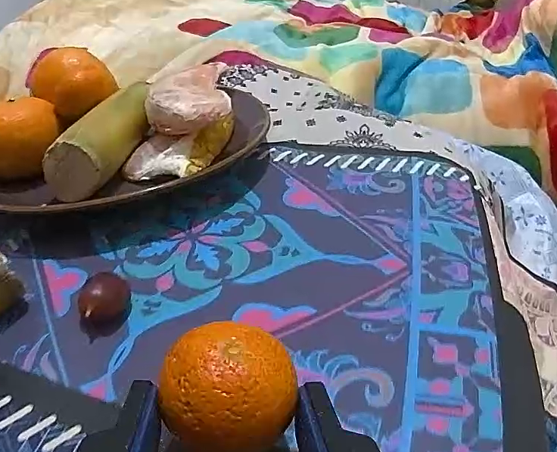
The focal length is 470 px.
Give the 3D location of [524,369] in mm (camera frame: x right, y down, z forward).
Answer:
(96, 51, 155)

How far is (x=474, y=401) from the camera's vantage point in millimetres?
140

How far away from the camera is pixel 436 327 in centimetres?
16.7

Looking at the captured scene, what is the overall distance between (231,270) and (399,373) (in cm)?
8.2

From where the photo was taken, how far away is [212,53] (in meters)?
0.499

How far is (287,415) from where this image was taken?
107mm

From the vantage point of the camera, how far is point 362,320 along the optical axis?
172 millimetres

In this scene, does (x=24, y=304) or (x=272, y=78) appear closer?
(x=24, y=304)

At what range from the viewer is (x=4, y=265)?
16.3 cm

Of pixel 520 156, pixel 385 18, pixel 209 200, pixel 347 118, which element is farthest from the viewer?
pixel 385 18

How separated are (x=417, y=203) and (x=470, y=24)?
0.885 m

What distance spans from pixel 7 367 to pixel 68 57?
217 mm

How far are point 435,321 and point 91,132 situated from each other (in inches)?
7.15

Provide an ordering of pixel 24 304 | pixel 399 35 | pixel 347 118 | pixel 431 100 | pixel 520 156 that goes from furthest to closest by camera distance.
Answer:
pixel 399 35 > pixel 431 100 > pixel 520 156 > pixel 347 118 > pixel 24 304

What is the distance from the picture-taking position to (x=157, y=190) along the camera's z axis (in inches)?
8.05

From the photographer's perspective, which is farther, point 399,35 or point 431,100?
point 399,35

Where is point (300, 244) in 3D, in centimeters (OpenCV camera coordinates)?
(1.0, 0.8, 21.0)

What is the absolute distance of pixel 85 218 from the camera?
228 mm

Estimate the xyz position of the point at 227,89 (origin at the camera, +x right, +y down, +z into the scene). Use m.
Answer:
(-0.035, -0.099, 0.326)

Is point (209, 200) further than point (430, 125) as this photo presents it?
No

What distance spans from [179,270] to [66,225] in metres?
0.075

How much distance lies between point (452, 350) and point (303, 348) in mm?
55

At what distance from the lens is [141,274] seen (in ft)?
0.635
